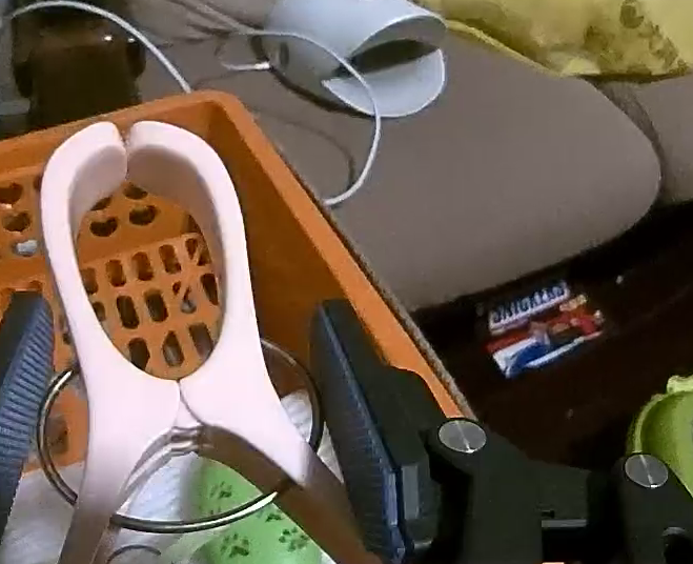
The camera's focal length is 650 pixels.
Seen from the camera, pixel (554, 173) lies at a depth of 0.637 meters.
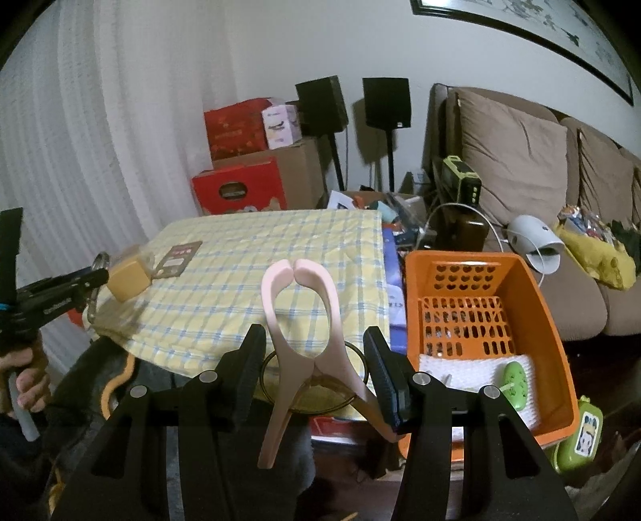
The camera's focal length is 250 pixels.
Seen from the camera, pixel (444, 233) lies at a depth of 0.518 meters.
